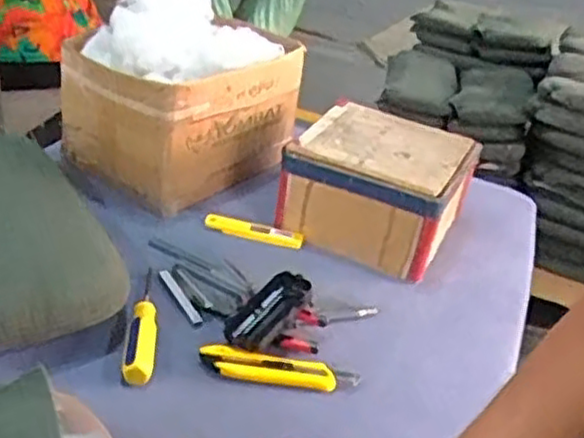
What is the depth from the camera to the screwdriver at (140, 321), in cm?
81.2
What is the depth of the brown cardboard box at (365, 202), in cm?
100.7
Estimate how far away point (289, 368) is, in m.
0.747
